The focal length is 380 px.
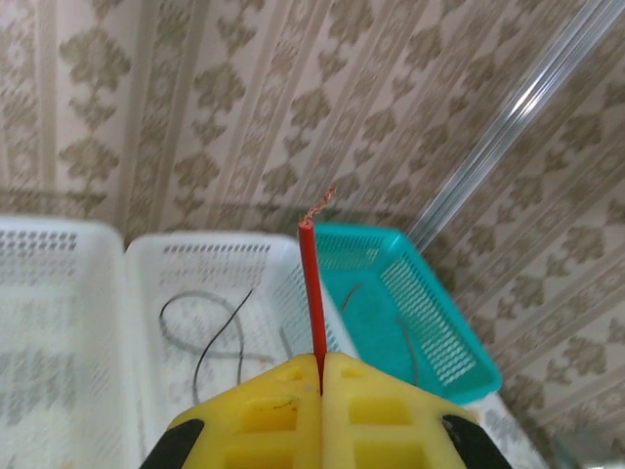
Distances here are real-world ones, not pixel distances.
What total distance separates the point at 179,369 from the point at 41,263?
22.4 centimetres

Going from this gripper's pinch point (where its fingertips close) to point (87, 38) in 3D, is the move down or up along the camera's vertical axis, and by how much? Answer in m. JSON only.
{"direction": "up", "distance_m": 0.243}

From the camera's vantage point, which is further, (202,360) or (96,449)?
(202,360)

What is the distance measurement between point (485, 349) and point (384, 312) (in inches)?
9.85

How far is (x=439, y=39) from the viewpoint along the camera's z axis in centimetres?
57.0

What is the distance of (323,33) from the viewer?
0.50 metres

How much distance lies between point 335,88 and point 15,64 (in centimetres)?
38.4

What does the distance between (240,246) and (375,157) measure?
0.986 feet

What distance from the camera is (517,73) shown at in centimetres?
68.7

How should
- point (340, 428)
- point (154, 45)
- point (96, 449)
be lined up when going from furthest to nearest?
1. point (154, 45)
2. point (96, 449)
3. point (340, 428)

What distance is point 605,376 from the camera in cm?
62.6

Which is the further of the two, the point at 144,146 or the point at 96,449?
the point at 144,146

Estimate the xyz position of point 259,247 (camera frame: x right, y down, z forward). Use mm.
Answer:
(-90, 20, 606)

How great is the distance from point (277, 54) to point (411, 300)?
1.662ft

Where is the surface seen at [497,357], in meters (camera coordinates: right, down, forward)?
(0.378, 0.253, 0.785)

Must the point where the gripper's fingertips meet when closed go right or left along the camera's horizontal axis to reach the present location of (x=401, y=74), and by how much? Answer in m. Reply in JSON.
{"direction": "right", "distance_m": 0.132}

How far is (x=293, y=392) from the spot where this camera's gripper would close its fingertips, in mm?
22

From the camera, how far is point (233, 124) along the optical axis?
0.54 meters

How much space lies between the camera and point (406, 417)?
6.6cm

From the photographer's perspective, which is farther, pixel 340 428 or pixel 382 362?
pixel 382 362

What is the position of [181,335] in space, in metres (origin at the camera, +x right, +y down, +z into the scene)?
(-0.191, 0.143, 0.538)

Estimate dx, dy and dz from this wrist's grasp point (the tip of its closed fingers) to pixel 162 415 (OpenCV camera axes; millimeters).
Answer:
(-186, 182, 359)

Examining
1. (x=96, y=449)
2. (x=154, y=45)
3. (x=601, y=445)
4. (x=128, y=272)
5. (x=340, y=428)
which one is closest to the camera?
(x=340, y=428)

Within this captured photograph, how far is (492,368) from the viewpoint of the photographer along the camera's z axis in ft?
2.00

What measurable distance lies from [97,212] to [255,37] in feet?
1.10

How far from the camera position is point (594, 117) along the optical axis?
2.117ft

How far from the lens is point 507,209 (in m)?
0.77
